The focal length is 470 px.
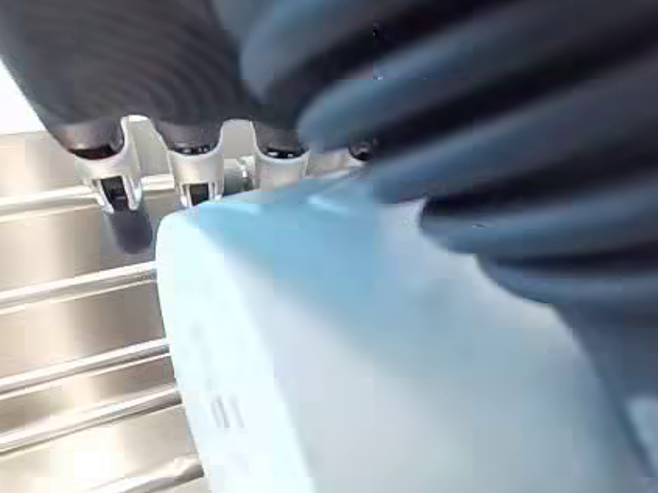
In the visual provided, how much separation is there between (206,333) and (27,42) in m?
0.06

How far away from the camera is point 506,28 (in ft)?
0.17

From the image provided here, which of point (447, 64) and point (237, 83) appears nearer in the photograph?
point (447, 64)

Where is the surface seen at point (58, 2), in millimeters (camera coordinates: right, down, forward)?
(-37, -33, 63)

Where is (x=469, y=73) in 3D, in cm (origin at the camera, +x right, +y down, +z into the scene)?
(1.5, -1.9, 5.4)

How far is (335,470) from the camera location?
6.9 cm

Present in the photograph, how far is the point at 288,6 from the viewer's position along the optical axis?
2.22 inches

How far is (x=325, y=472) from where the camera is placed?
0.07 m

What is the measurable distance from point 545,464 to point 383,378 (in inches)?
1.17

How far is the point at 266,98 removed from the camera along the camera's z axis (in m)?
0.07

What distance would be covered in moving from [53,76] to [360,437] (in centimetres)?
7.6

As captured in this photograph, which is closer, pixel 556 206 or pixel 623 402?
pixel 556 206

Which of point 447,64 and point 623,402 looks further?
point 623,402

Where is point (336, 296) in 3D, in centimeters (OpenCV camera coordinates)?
(0.1, 0.8, 7.4)

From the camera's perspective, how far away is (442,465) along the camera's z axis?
0.07 m

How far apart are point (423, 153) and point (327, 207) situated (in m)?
0.02

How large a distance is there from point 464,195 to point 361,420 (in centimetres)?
3.6

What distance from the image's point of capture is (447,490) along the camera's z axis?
7.0 cm

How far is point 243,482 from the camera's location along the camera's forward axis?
98 millimetres

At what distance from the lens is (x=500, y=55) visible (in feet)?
0.17
